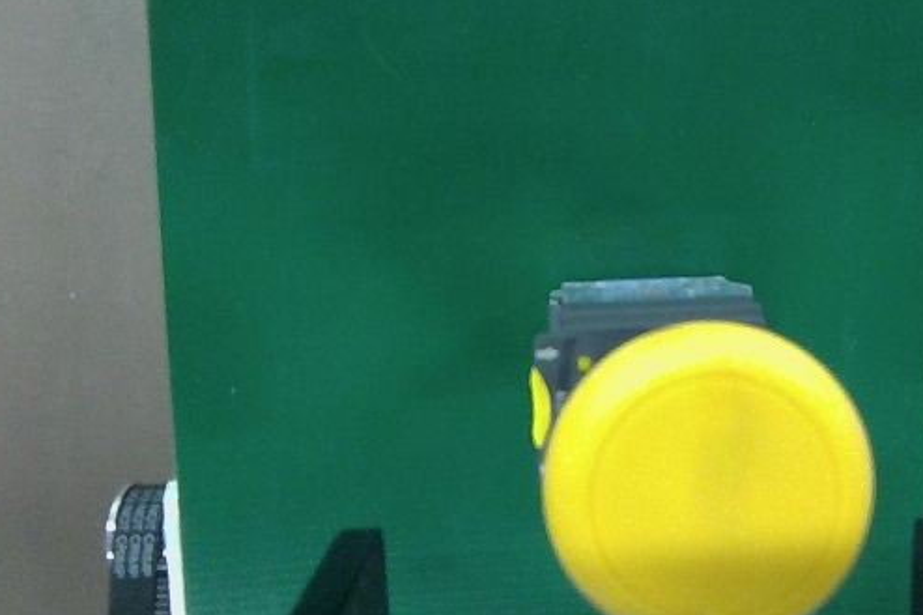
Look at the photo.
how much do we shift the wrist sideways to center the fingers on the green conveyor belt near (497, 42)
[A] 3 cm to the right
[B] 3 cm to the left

B

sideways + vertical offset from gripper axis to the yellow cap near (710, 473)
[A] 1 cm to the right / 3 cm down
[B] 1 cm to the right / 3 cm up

B

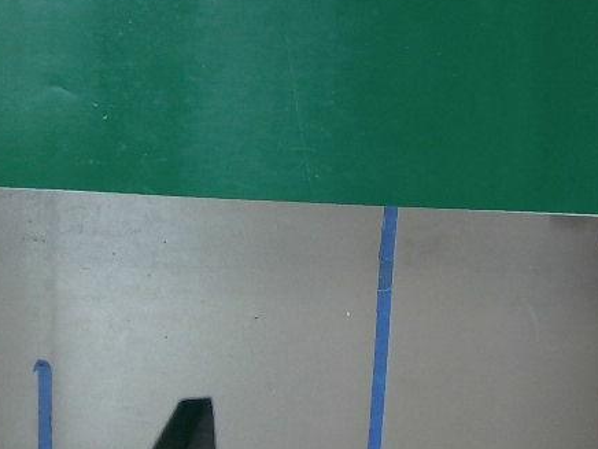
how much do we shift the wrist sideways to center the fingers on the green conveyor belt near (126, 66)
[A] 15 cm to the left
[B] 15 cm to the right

A

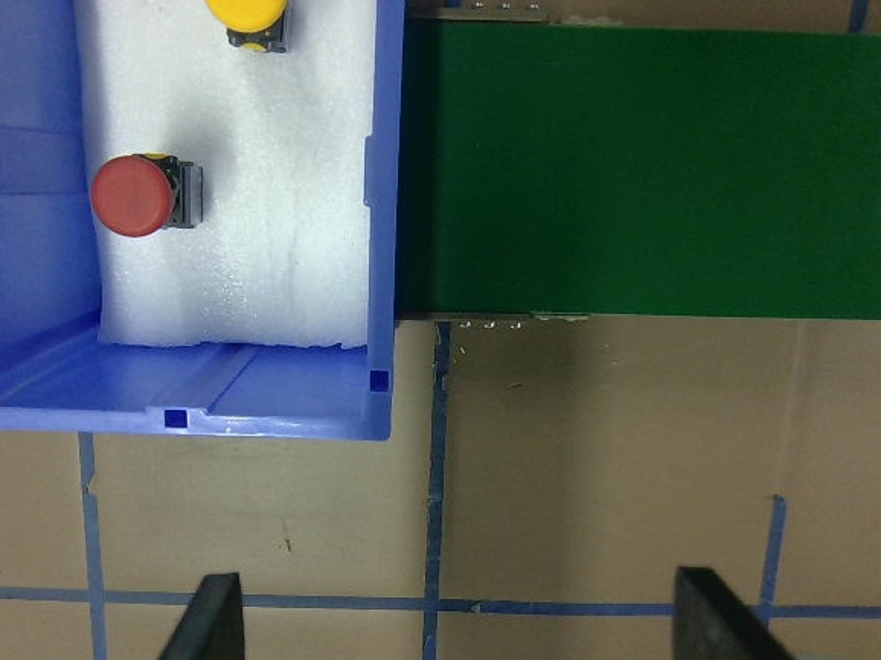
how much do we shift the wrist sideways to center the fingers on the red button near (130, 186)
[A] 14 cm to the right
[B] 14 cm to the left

B

